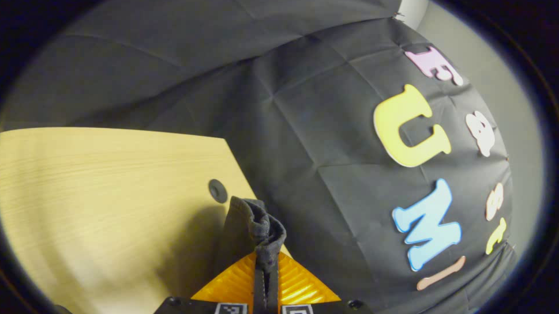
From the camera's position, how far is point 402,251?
24.10 inches

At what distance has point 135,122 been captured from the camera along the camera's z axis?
0.826 m

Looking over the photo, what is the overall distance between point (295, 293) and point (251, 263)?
0.152 ft

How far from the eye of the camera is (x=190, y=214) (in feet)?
0.927

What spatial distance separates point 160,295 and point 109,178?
19.0 cm

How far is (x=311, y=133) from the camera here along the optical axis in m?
0.773

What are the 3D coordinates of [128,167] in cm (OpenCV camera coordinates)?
(-22.8, 1.1, 21.2)

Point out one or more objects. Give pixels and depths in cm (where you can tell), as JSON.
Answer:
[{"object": "table", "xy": [101, 195]}, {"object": "jeans", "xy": [258, 230], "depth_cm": 13.2}]

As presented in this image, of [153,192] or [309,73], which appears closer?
[153,192]

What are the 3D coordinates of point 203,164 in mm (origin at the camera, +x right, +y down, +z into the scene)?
(-184, 18, 419)

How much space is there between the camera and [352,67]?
0.746 metres

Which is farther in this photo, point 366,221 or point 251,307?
point 366,221

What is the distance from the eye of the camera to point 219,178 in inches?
17.71

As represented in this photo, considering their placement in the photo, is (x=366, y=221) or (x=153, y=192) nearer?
(x=153, y=192)

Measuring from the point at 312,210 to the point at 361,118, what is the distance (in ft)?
1.617

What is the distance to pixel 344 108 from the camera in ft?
2.452

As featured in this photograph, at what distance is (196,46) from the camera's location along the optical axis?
59.3 cm

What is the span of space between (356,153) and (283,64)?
612 mm
